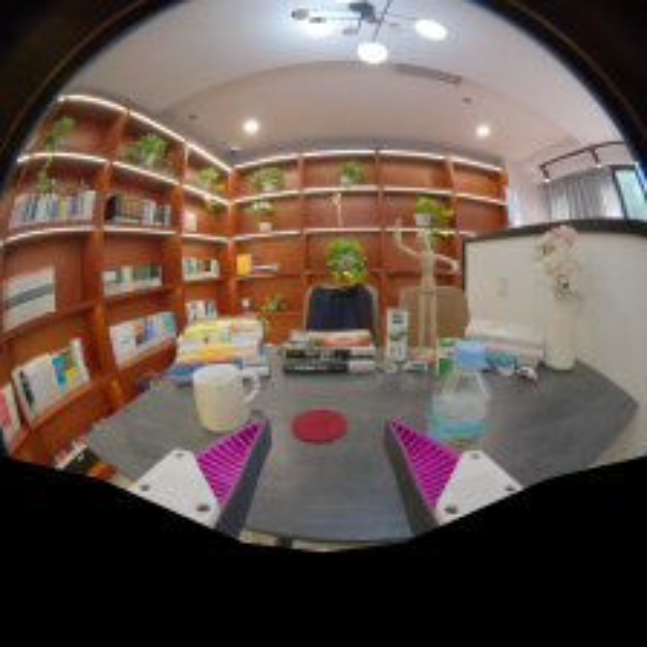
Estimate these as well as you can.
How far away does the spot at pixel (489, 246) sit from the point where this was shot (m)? 1.029 m
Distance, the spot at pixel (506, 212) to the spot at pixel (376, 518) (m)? 3.024 m
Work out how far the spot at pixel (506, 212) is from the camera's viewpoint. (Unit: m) 2.021 m
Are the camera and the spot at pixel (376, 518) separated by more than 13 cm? yes
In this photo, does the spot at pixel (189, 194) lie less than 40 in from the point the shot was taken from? no
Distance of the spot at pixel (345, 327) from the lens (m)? 1.191 m
